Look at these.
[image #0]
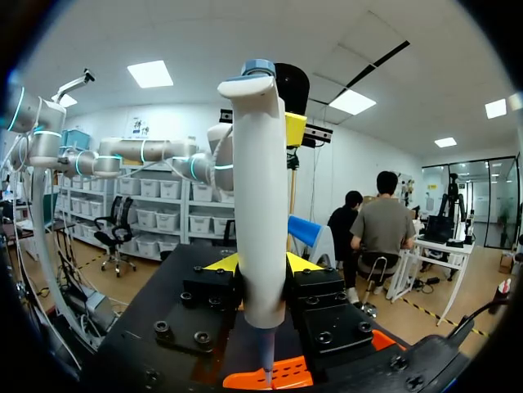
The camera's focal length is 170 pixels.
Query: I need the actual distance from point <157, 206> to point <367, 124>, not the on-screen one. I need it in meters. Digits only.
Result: 4.10
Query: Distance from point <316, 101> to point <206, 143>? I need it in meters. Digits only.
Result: 1.90
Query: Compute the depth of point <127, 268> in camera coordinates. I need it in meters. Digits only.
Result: 1.58
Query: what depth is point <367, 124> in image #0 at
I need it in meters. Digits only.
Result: 2.83
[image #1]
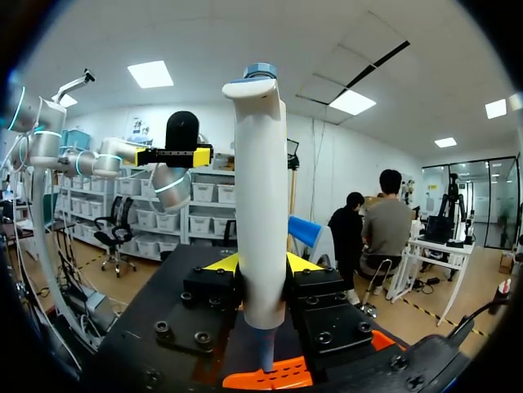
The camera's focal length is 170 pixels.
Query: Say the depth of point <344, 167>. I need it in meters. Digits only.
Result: 3.18
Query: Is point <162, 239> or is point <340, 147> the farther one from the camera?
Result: point <340, 147>
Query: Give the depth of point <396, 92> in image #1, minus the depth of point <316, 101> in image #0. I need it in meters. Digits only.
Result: -0.82
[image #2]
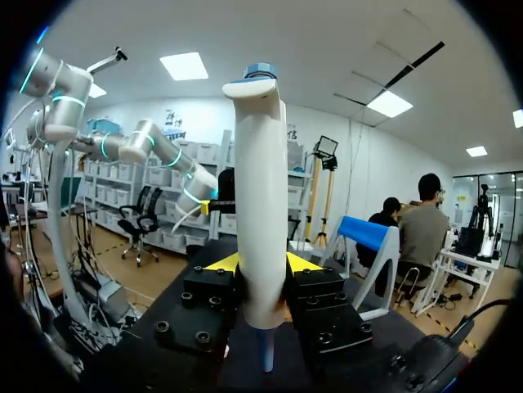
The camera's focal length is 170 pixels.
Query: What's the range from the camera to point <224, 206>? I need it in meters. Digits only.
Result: 0.41
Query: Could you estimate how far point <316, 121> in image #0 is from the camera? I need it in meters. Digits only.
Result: 3.04
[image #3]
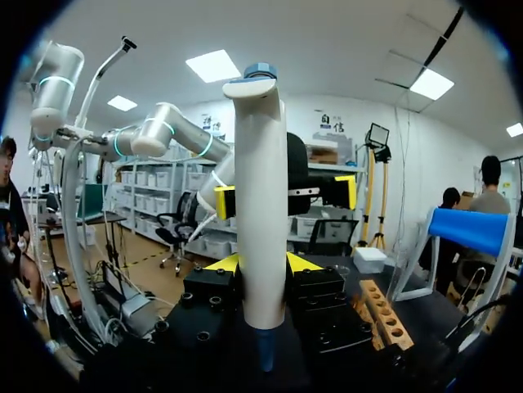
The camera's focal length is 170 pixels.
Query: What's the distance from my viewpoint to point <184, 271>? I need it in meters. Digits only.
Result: 1.75
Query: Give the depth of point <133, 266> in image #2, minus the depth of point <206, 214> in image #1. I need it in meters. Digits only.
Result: -0.95
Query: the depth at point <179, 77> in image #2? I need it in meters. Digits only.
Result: 1.94
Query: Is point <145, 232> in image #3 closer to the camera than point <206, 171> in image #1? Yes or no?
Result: No
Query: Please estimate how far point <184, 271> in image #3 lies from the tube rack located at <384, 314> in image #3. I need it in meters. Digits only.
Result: 2.09
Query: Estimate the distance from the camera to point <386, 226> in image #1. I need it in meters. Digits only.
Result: 1.15
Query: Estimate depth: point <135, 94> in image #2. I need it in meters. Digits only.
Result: 2.27
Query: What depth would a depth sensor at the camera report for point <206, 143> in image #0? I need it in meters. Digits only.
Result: 2.63
